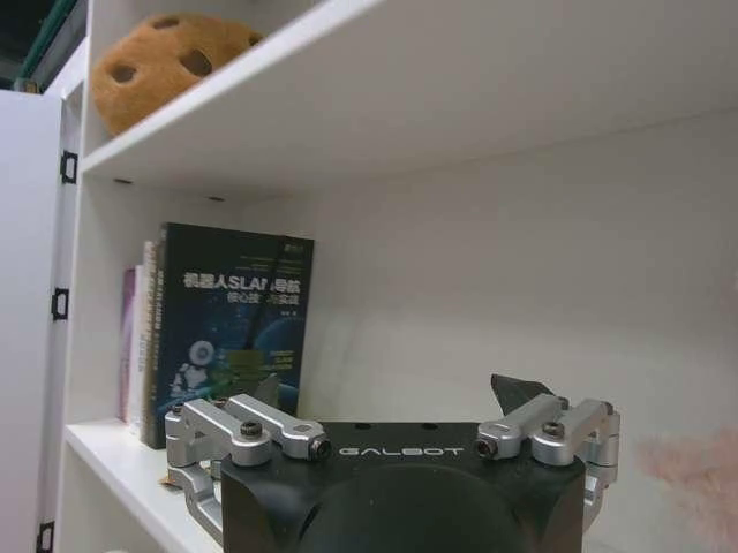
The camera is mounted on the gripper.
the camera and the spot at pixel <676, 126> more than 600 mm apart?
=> Nope.
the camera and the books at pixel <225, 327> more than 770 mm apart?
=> Nope.
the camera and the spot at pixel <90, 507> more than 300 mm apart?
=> Yep.
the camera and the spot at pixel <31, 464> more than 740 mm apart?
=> Yep.
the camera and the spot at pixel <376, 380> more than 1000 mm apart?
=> Nope.
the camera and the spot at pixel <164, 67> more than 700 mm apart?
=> Nope.
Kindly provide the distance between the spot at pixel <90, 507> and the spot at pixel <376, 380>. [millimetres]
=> 434 mm.
